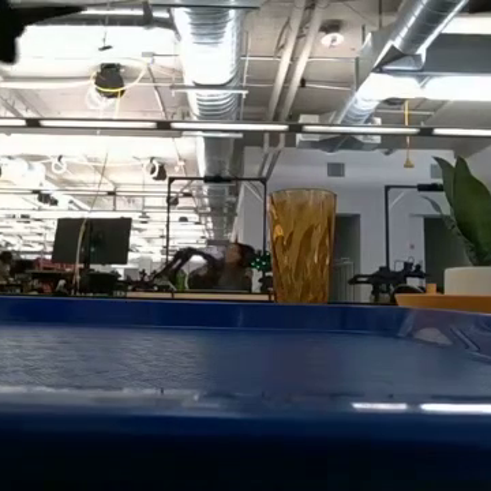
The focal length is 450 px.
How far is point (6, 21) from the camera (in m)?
0.471
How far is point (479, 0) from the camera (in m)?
0.506
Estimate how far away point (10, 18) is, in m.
0.470
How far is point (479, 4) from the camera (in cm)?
50.5
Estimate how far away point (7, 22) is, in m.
0.472
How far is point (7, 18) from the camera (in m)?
0.469
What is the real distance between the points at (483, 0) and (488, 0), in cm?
0.6
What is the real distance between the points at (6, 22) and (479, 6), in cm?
52.3
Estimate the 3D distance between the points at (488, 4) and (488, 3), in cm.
0.2
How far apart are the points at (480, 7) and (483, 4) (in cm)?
0.4
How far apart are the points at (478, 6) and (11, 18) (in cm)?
51.6
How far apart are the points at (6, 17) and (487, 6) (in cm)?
52.7
